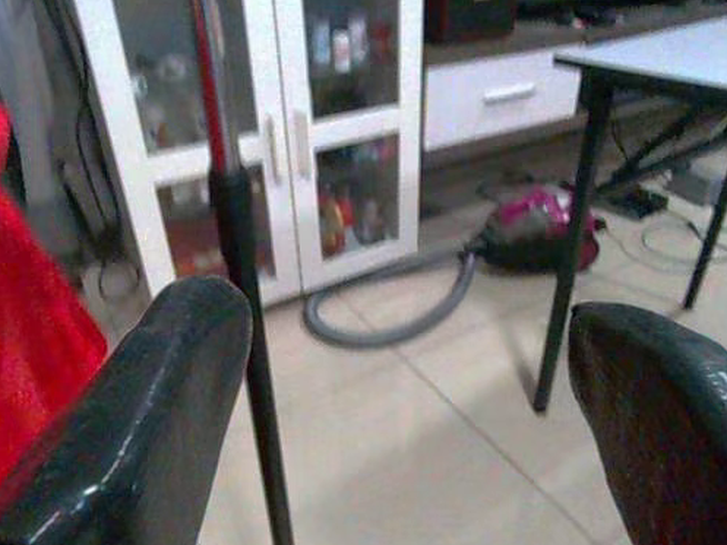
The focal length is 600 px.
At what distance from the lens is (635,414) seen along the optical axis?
8.0 centimetres

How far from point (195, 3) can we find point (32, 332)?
0.226 m

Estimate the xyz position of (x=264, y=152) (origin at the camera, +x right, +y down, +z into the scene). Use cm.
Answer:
(-20.3, -24.7, 122.9)

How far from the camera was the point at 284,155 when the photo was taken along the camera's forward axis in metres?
1.255

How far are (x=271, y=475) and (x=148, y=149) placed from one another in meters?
0.737

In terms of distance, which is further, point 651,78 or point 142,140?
point 142,140

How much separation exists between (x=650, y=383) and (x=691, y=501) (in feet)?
0.047

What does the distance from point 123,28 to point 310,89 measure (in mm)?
378

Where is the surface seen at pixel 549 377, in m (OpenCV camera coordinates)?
(0.336, 0.190, 1.085)

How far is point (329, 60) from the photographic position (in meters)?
1.218

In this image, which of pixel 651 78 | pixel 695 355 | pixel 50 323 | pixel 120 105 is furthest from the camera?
pixel 120 105

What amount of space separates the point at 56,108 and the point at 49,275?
988mm

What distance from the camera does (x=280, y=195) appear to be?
51.01 inches

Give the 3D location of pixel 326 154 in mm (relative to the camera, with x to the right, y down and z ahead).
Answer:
(-81, -266, 1341)

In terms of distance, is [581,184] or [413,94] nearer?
[581,184]

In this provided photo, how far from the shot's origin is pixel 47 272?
1.082 ft

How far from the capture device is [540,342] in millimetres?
1281

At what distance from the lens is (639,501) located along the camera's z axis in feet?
0.263

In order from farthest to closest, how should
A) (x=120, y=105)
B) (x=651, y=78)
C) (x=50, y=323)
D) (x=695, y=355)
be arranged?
(x=120, y=105) > (x=651, y=78) > (x=50, y=323) > (x=695, y=355)

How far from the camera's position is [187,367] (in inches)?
2.88

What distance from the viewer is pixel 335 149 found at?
134.2 cm

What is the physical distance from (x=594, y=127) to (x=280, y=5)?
2.007 ft
